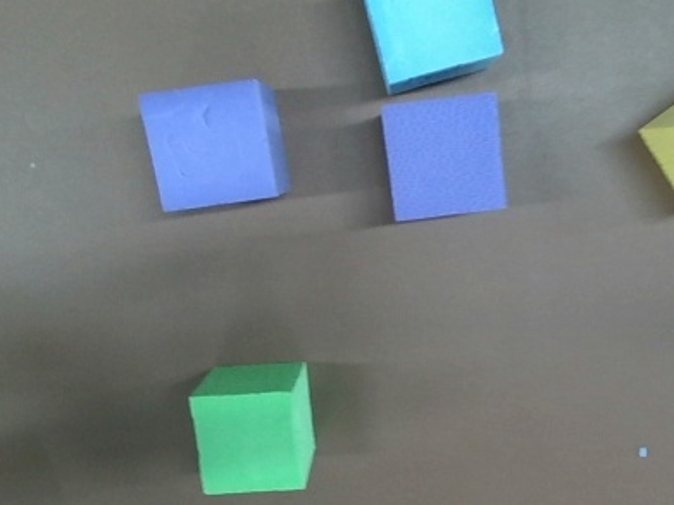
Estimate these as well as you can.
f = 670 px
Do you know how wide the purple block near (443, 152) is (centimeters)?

6.0 centimeters

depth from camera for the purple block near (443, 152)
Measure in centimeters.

34.9 centimeters

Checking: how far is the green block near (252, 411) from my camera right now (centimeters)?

38.0 centimeters

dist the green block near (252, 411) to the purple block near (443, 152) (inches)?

7.0 inches

